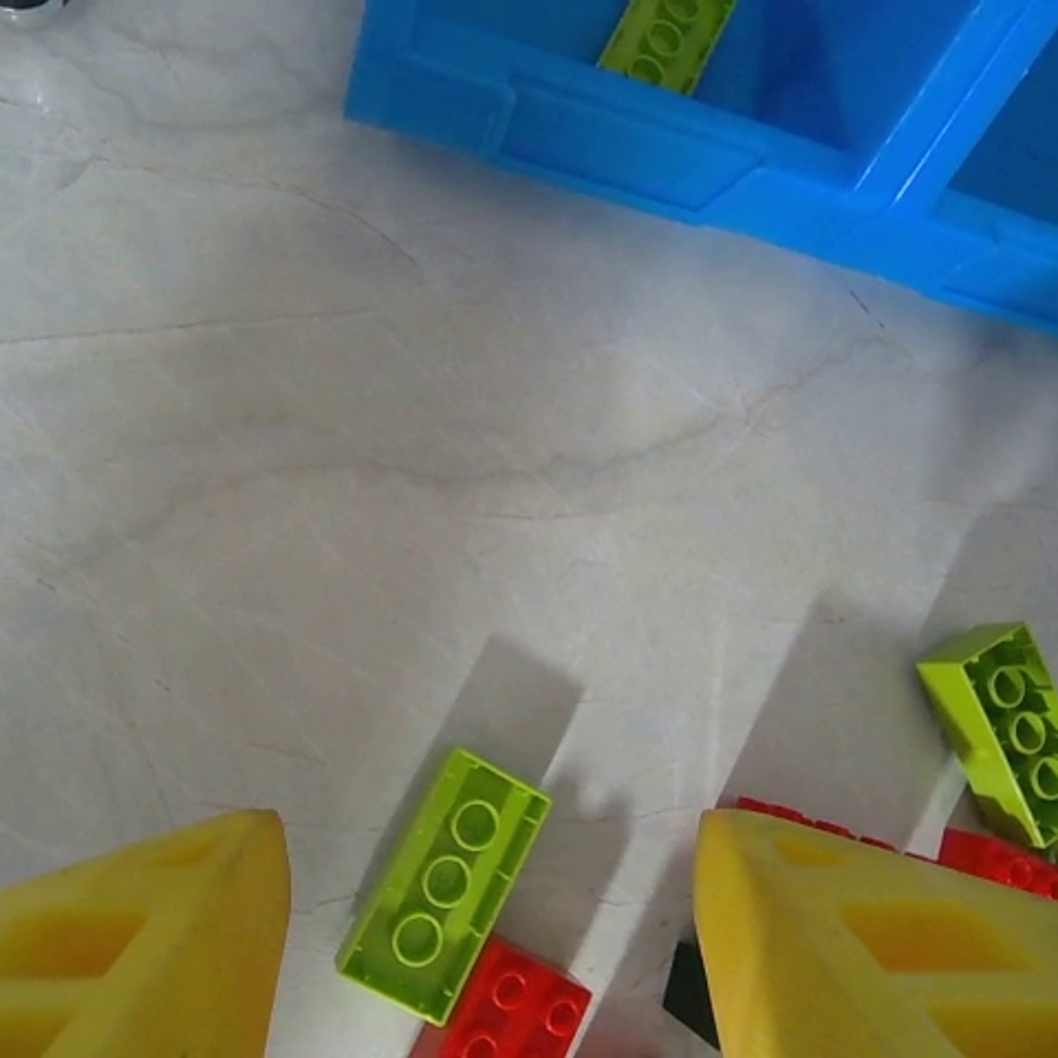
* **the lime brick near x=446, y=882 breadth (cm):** 3
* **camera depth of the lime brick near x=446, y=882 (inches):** 9
